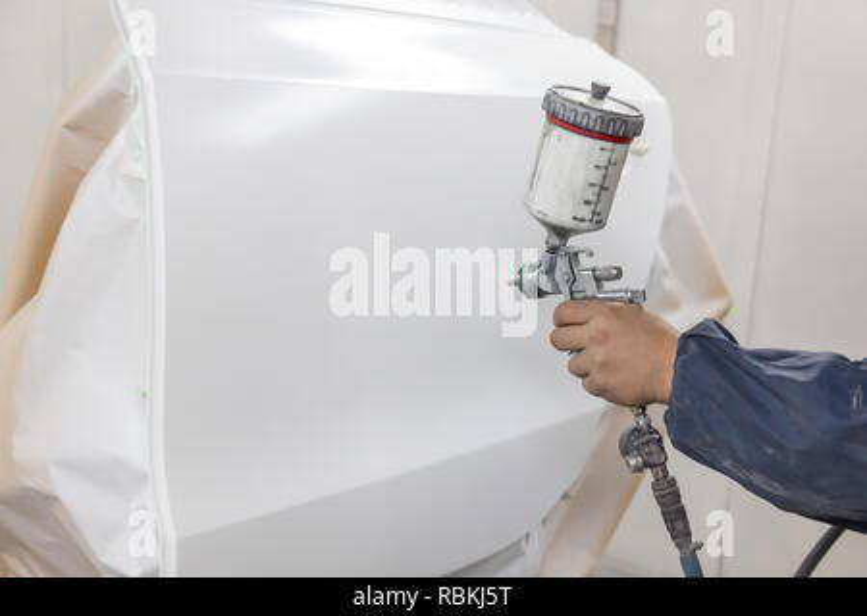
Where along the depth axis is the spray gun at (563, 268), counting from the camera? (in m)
1.34 metres

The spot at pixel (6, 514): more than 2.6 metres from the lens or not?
no

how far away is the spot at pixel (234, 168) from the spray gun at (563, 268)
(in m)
0.31 metres

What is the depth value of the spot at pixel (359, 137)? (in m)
1.30 metres

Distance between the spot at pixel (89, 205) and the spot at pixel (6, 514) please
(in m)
0.29 metres

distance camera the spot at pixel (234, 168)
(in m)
1.22 metres

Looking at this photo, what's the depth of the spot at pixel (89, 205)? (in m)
1.29 metres

